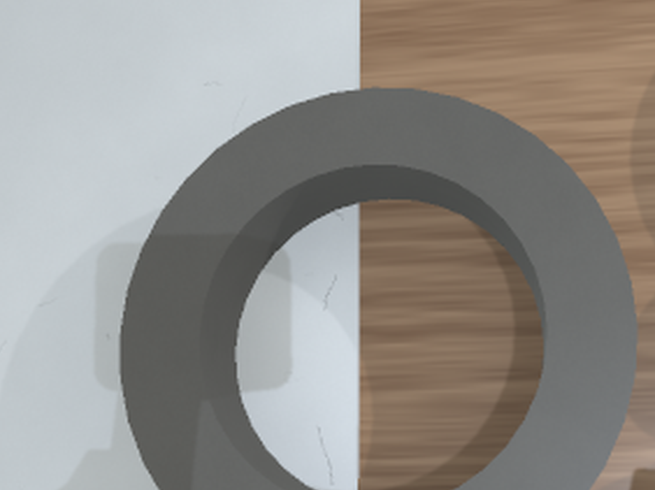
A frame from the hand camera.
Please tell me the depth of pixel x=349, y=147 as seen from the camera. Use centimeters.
18.9 cm.
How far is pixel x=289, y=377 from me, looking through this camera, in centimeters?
20.3 cm.
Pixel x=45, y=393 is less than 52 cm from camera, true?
Yes.
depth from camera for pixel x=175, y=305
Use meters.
0.188 m.
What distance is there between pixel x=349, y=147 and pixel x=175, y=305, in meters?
0.053 m.
